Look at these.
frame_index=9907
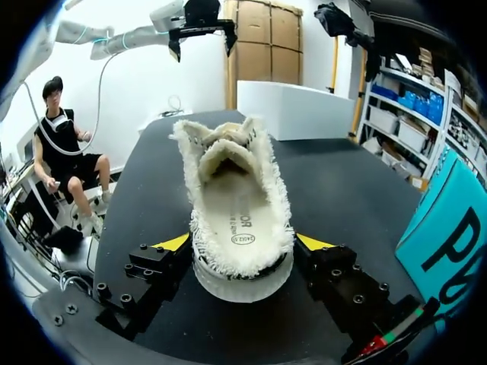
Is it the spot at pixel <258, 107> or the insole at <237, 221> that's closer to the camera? The insole at <237, 221>
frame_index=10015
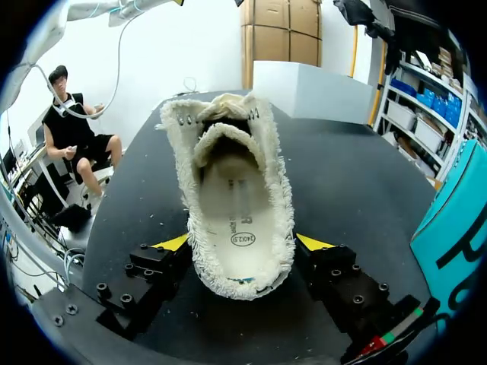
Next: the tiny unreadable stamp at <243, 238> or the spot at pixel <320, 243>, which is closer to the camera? The spot at pixel <320, 243>
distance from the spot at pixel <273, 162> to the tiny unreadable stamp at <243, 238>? Approx. 57 mm
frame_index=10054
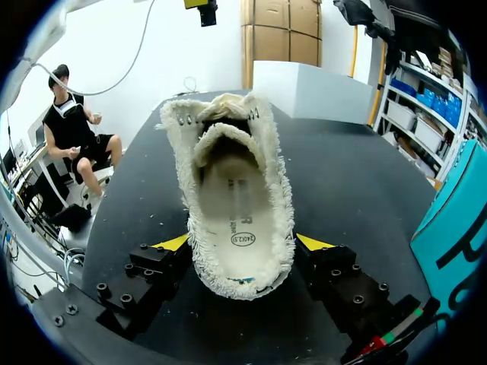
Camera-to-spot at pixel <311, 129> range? Approx. 317 mm
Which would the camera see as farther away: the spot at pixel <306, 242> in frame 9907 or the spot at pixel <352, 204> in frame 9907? The spot at pixel <352, 204> in frame 9907
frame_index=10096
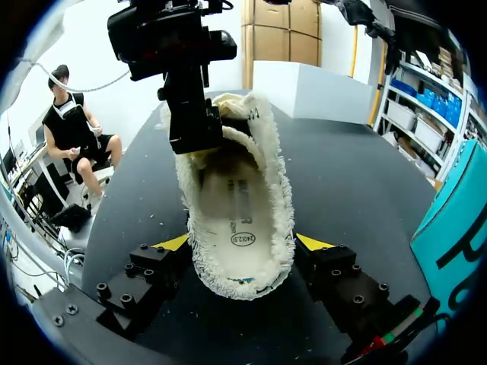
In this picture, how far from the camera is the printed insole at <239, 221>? Approx. 119 mm
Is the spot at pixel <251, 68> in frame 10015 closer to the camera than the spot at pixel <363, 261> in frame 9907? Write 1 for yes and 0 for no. 0
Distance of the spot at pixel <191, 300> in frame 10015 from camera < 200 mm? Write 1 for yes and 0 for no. 1
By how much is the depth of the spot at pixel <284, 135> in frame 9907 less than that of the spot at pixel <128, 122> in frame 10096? 903 mm
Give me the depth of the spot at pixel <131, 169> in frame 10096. Approx. 208 mm
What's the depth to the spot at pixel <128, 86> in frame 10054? Approx. 1064 mm
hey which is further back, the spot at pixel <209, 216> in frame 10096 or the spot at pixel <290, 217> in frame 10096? The spot at pixel <209, 216> in frame 10096
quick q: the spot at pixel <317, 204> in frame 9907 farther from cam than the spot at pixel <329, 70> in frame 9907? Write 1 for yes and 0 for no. 0
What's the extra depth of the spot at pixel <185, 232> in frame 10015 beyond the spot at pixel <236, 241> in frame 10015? Approx. 29 mm
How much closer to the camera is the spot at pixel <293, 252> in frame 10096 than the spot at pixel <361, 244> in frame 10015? 35 mm
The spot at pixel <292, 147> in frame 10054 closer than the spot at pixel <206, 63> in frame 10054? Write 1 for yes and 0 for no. 1
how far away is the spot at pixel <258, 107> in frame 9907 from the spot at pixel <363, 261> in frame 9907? Approx. 475 mm
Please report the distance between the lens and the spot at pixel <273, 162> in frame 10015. Approx. 109 mm
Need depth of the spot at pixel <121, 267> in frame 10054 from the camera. Approx. 99 mm
